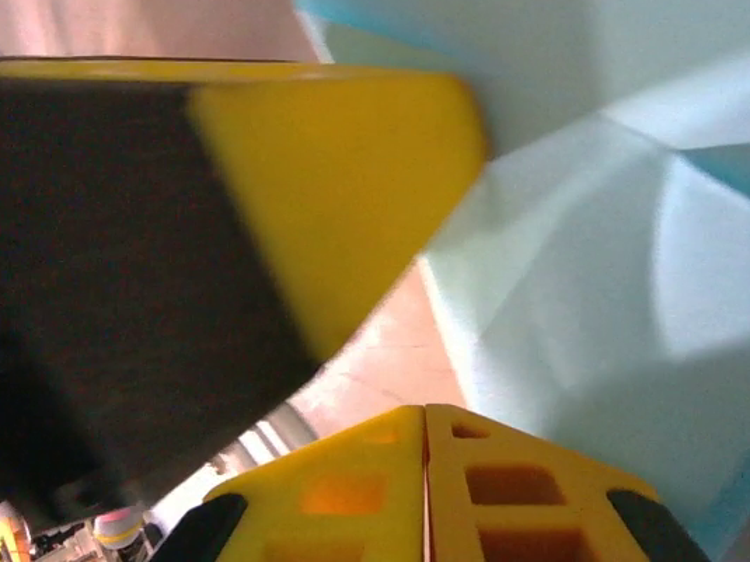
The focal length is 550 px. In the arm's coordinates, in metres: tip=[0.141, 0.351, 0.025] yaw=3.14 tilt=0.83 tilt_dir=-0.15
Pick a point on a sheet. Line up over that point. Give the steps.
Sheet: at (645, 311)
Where the gripper would land: (488, 393)
Gap right in the image ≈ 0.027 m
Gap up in the image ≈ 0.029 m
Image right, in the arm's axes = (cos(yaw), sin(yaw)) = (cos(3.14), sin(3.14)) = (-1.000, 0.002)
Image up, in the arm's axes = (-sin(yaw), cos(yaw)) = (-0.002, -1.000)
Move = gap right × image right + gap up × image up = 0.027 × (-1.000, 0.002) + 0.029 × (-0.002, -1.000) = (-0.027, -0.029) m
New position = tip + move = (0.141, 0.351) + (-0.027, -0.029) = (0.114, 0.322) m
Length of the move = √((-0.027)² + (-0.029)²) = 0.040 m
Lined up before the move (within 0.02 m)? 0.040 ≥ 0.02, so no
